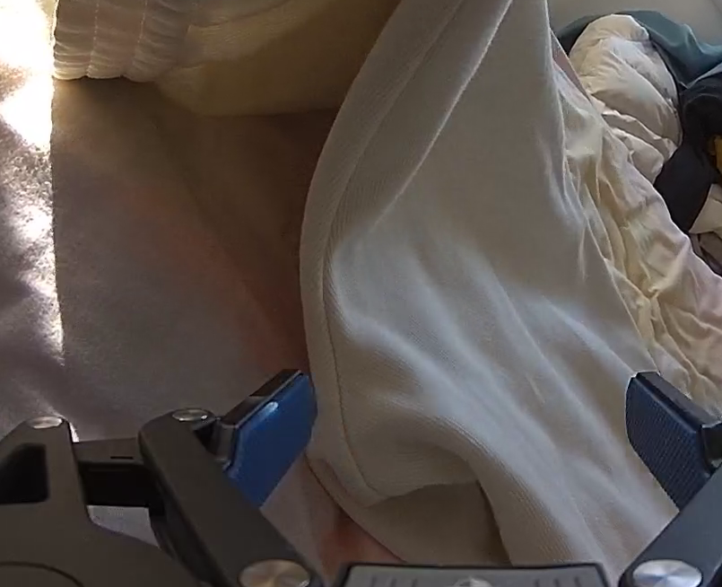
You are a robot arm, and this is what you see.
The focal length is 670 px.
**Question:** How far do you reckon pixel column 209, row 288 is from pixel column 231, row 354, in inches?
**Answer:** 0.8 in

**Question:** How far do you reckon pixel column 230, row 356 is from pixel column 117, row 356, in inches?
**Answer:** 1.4 in

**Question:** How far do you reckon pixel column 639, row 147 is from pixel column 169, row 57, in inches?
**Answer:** 42.9 in

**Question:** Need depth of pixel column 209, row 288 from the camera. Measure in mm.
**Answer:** 198 mm

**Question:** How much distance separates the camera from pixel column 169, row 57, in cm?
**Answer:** 18.5 cm

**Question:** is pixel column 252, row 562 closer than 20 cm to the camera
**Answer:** Yes

